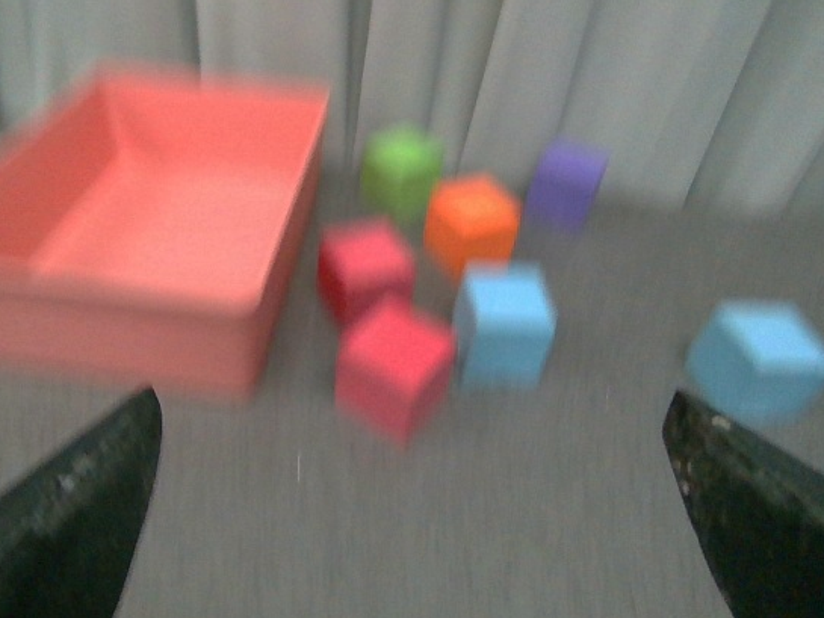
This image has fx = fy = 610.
the blue block at 761,363 left or right of hand: Right
fingertip approach distance the blue block at 761,363: 249 mm
